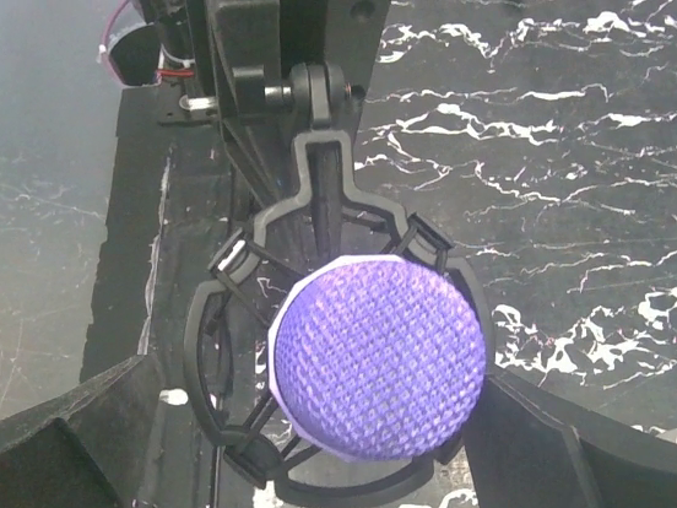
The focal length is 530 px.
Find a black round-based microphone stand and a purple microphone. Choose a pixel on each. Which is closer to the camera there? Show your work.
Black round-based microphone stand: pixel (263, 461), depth ≈ 16.0 cm
Purple microphone: pixel (374, 333), depth ≈ 10.4 cm
Depths: 10.4 < 16.0
Closer to the camera: purple microphone
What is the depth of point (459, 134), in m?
0.502
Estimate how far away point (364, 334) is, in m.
0.104
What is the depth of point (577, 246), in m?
0.446
